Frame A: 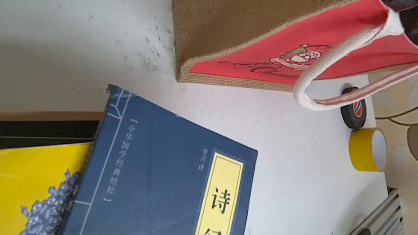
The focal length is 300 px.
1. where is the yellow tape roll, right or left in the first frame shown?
right
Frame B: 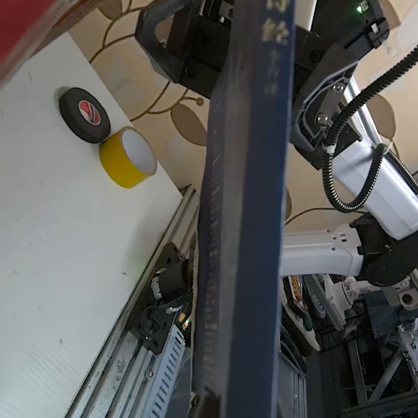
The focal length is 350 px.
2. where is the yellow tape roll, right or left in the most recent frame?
left
